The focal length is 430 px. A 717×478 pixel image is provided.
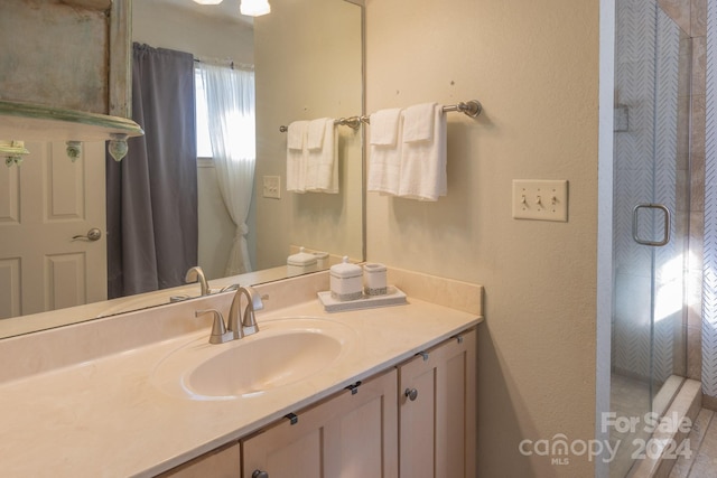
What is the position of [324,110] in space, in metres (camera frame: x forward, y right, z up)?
(1.71, -0.14, 0.51)

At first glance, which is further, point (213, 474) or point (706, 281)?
point (706, 281)

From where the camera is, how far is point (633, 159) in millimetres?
1587

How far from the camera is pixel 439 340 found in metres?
1.23

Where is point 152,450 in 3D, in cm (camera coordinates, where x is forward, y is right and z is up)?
(70, -33, -34)

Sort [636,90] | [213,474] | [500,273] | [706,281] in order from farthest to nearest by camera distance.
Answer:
[706,281] → [636,90] → [500,273] → [213,474]

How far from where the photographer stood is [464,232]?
1.43 meters

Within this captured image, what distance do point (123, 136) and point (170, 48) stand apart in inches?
27.3

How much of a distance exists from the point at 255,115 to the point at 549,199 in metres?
0.99

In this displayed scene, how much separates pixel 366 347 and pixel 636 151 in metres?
1.29

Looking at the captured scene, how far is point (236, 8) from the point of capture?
1.41 m

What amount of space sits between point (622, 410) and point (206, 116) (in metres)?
1.66

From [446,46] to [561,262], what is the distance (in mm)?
788

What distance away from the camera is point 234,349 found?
1.17m

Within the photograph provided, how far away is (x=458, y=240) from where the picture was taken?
145 cm

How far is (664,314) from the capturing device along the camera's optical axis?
1980 mm

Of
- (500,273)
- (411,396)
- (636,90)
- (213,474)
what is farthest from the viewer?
(636,90)

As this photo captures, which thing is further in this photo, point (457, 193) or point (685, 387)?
point (685, 387)

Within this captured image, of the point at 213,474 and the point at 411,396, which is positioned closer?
the point at 213,474

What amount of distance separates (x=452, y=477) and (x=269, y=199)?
1.09 meters

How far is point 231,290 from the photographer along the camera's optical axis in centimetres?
137

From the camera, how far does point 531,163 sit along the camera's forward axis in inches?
49.2

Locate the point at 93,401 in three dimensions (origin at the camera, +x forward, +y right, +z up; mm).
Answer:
(871, -534, -327)
